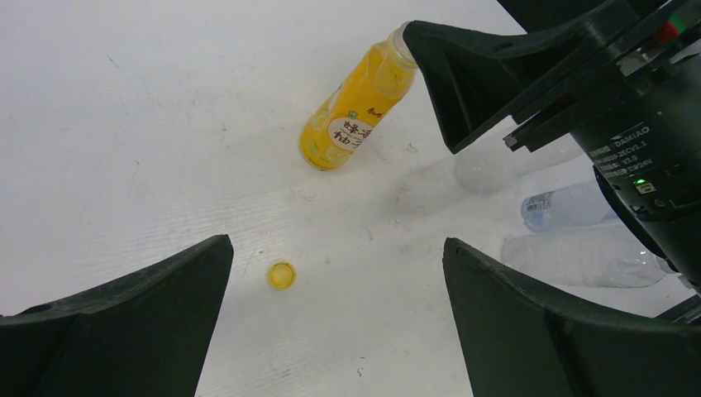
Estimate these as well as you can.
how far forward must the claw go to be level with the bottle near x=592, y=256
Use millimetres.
113 mm.
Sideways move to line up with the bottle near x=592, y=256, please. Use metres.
0.260 m to the right.
